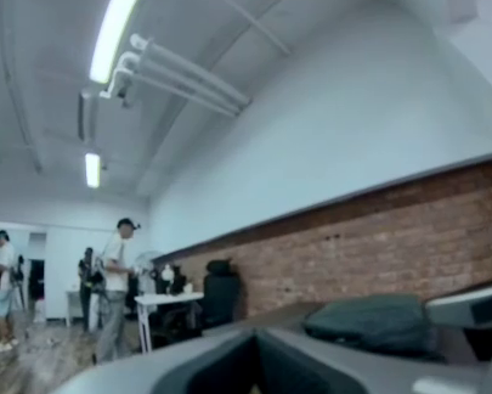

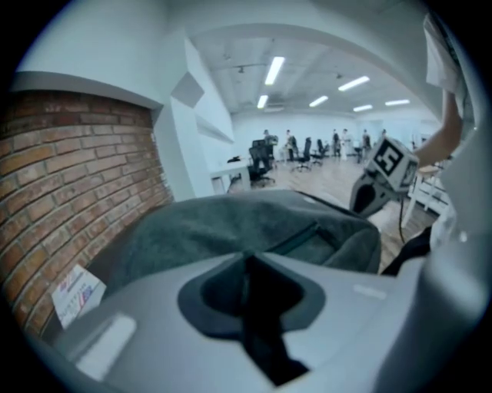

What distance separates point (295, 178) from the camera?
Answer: Around 3.0m.
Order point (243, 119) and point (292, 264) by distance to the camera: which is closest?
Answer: Point (292, 264), it seems.
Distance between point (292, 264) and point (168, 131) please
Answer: I get 1.0m.
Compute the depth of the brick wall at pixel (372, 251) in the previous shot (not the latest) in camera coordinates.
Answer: Depth: 0.9m.
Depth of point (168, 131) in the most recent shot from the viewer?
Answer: 0.7m.
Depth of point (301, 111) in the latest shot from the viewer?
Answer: That's 4.0m.
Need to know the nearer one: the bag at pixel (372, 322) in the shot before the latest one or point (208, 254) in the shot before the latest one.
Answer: It's the bag at pixel (372, 322) in the shot before the latest one.
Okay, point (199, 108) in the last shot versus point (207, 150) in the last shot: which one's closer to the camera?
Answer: Point (199, 108) in the last shot is closer.
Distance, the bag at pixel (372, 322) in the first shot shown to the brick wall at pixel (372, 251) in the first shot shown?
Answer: Close to 0.7m.
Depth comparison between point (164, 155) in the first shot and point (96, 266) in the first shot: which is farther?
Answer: Point (164, 155) in the first shot sits farther back.
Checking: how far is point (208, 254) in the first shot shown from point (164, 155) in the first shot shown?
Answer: I get 2.0m.
